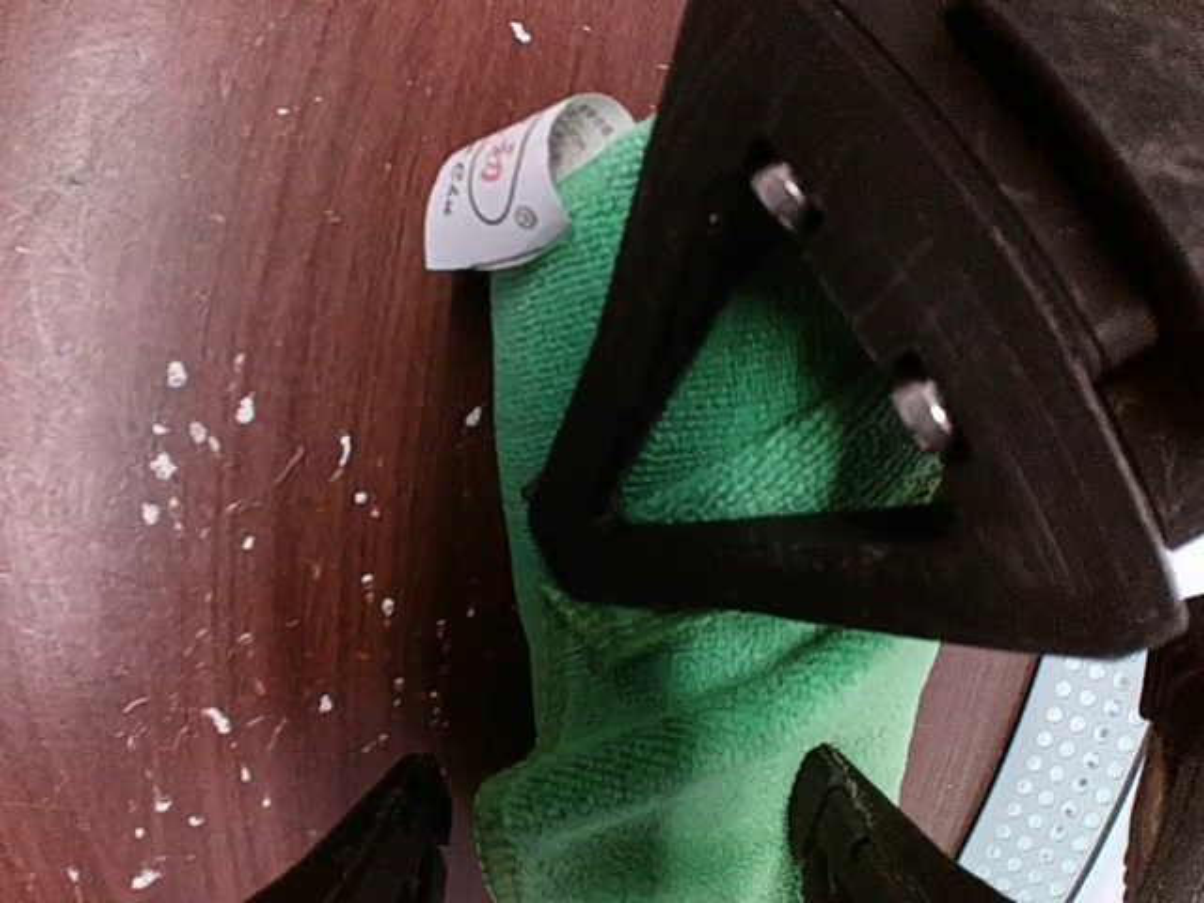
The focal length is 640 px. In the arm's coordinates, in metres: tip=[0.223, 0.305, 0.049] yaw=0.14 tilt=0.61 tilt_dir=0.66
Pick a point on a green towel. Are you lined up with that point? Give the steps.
Green towel: pixel (680, 723)
Going straight down, the gripper lands at: (621, 789)
Offset right in the picture: about 0.007 m
Offset up in the picture: about 0.013 m
Picture right, in the arm's axes = (cos(yaw), sin(yaw)) = (cos(0.14), sin(0.14)) = (0.990, 0.140)
Picture up, in the arm's axes = (-sin(yaw), cos(yaw)) = (-0.140, 0.990)
Move = offset right * picture right + offset up * picture up = 0.007 * (0.990, 0.140) + 0.013 * (-0.140, 0.990) = (0.005, 0.014) m
Goal = tip + move = (0.223, 0.305) + (0.005, 0.014) = (0.228, 0.319) m
Distance to move = sqrt(0.005^2 + 0.014^2) = 0.015 m
Lined up (within 0.02 m)? 0.015 < 0.02, so yes
